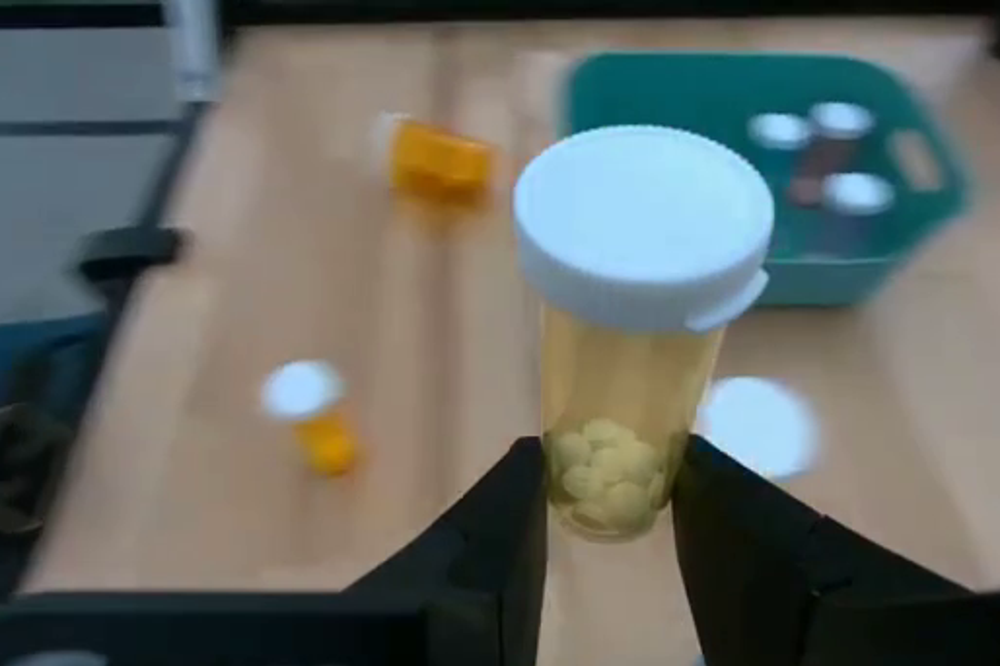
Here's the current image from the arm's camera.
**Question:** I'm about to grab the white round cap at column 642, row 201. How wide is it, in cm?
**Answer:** Somewhere near 2.4 cm.

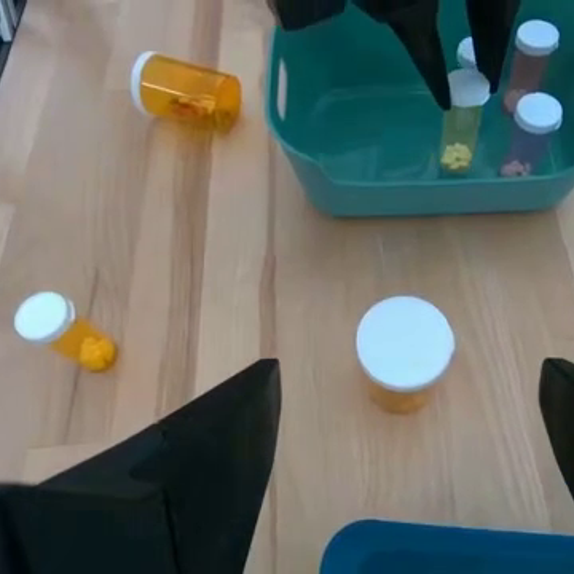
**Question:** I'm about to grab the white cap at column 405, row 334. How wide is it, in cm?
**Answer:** Somewhere near 4.4 cm.

